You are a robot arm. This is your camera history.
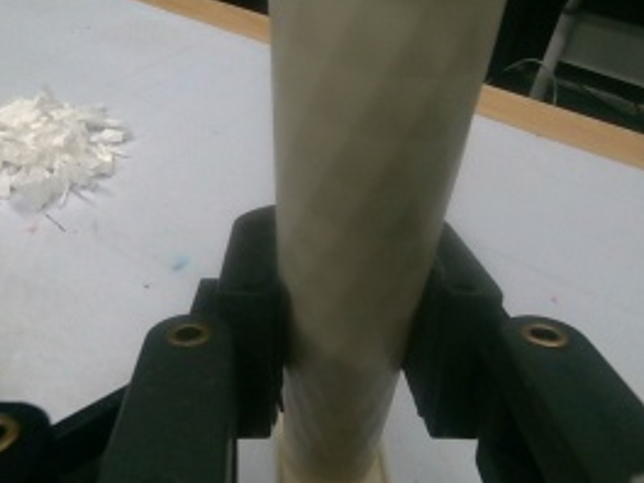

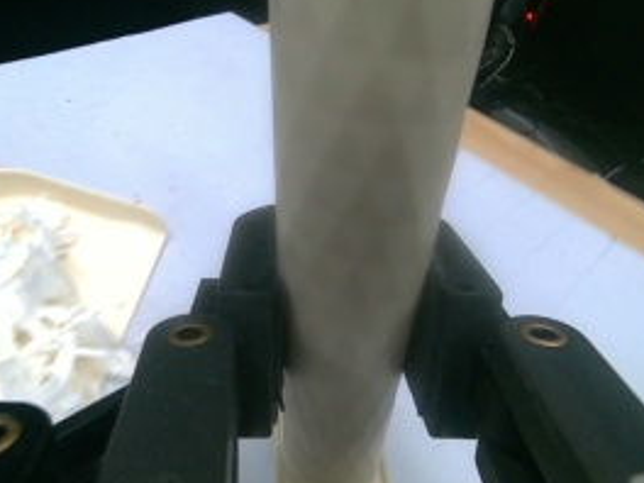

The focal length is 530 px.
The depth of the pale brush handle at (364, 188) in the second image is 68 mm.
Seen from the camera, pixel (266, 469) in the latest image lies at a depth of 206 mm.
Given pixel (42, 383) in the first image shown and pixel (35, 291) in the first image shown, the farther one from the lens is pixel (35, 291) in the first image shown.
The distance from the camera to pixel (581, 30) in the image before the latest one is 1493 mm.
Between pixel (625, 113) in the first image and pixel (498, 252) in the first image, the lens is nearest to pixel (498, 252) in the first image.
